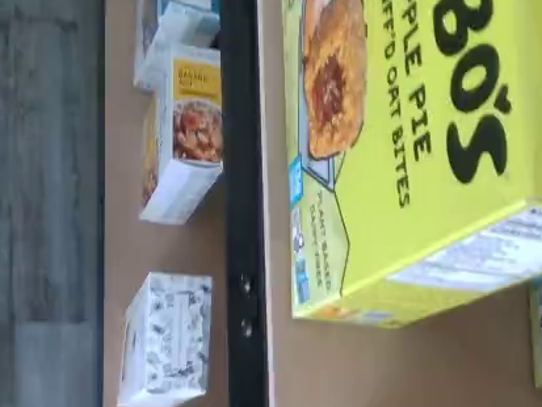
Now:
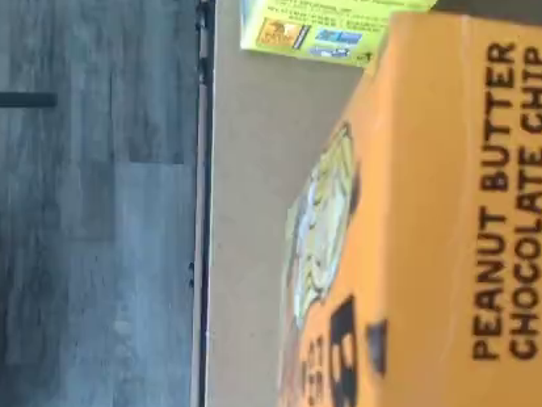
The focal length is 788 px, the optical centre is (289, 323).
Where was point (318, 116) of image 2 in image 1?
[352, 365]
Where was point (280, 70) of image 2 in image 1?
[322, 331]
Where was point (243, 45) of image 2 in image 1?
[295, 315]
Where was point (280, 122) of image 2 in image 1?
[324, 372]
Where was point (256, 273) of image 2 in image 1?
out of view
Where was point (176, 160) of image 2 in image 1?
[77, 319]
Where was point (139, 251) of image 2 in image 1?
out of view
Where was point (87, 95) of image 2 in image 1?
out of view
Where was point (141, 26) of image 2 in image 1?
[40, 195]
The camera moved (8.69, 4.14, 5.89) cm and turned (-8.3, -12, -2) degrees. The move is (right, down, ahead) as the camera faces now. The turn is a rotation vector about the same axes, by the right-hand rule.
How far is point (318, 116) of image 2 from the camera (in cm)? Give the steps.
In image 1: (352, 365)
Lens distortion: small
Without the rotation = (352, 365) rotated by (8.3, 12, 2) degrees = (525, 255)
Parallax in x = 525 − 318 = 207 px
Pixels from centre = 525 − 289 = 236 px
Depth = (focal length × move right − pixels from centre × move ahead) / parallax = (788 × 8.69 − 236 × 5.89) / 207 = (6847.72 − 1390.04) / 207 = 5457.68 / 207 = 26.4 cm
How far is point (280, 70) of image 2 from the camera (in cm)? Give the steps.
In image 1: (322, 331)
Lens distortion: small
Without the rotation = (322, 331) rotated by (8.3, 12, 2) degrees = (494, 218)
Parallax in x = 494 − 280 = 214 px
Pixels from centre = 494 − 289 = 205 px
Depth = (focal length × move right − pixels from centre × move ahead) / parallax = (788 × 8.69 − 205 × 5.89) / 214 = (6847.72 − 1207.45) / 214 = 5640.27 / 214 = 26.4 cm
